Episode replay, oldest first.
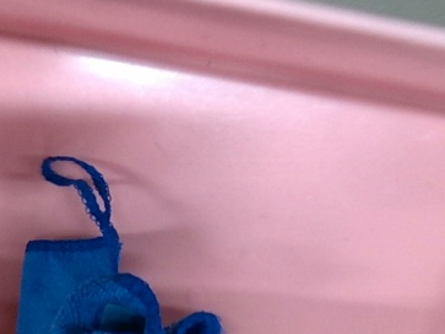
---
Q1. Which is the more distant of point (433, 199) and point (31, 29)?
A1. Point (433, 199) lies farther out.

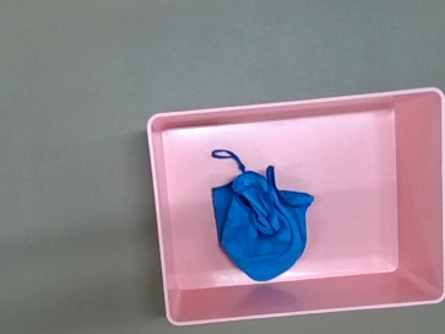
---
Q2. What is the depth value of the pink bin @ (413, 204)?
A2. Approximately 23.7 inches.

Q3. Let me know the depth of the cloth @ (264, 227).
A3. Its depth is about 23.0 inches.

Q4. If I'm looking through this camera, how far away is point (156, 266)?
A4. Around 24.4 inches.

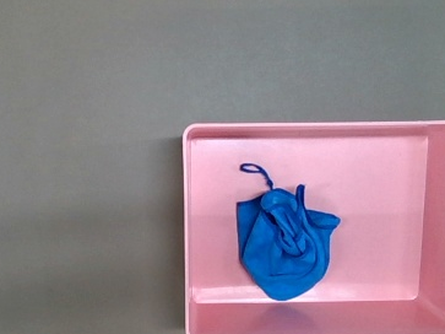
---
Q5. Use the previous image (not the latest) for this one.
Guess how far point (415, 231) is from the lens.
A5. Depth: 23.7 inches.

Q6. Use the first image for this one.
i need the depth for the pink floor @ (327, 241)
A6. The depth is 9.1 inches.

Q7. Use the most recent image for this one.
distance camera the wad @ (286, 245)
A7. Looks like 22.5 inches.

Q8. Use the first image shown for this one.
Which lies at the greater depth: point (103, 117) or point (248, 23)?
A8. My answer is point (103, 117).

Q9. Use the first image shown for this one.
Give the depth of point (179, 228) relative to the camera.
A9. Approximately 8.5 inches.

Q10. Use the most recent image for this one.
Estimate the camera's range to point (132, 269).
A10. 23.5 inches, roughly.

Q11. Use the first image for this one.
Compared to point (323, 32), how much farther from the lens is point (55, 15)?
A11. My estimate is 1.7 inches.

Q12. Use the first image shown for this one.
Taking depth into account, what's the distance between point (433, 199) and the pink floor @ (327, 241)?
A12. roughly 2.1 inches

